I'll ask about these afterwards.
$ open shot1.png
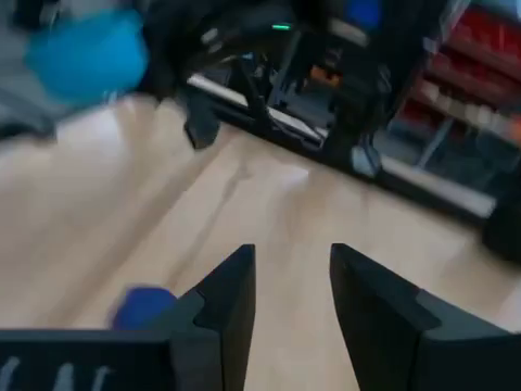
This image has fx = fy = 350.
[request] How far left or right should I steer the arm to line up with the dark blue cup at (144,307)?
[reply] 0.092 m left to line up with the dark blue cup at (144,307).
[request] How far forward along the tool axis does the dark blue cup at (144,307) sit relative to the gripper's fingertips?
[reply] The dark blue cup at (144,307) is 0.110 m ahead.
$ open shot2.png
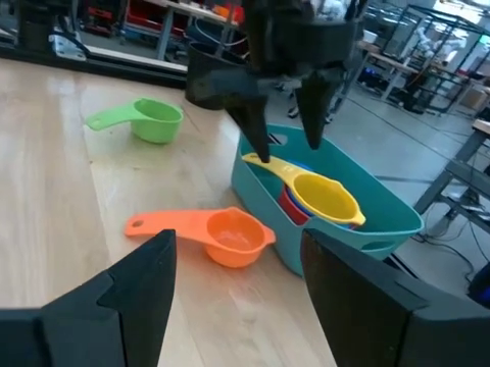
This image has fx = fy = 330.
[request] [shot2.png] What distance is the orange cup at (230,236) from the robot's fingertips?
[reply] That's about 0.220 m.
